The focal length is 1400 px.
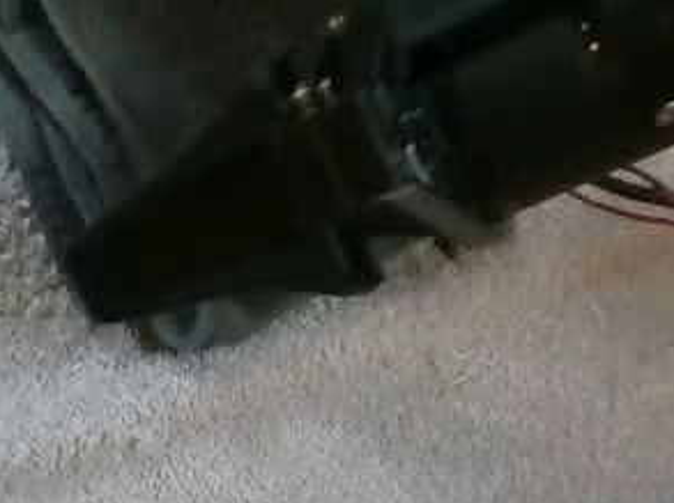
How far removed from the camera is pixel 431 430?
0.36 meters

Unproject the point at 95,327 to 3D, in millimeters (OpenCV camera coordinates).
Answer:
(-54, 17, 313)

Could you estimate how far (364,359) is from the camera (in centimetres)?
35.7

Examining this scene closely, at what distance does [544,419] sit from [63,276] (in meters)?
0.14

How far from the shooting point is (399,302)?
36.9 cm

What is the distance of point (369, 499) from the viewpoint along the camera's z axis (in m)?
0.34

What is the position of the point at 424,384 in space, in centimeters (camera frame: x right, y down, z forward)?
(2.2, 3.4, 36.6)

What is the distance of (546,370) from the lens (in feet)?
1.29

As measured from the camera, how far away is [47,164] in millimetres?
311

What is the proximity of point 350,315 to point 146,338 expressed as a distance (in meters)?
0.06

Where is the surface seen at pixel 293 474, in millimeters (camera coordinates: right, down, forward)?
(-10, 53, 334)

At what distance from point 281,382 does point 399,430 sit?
36 millimetres

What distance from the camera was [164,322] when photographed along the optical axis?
32.3 cm

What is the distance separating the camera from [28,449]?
0.967 ft

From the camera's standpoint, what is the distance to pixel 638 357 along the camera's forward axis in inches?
16.49
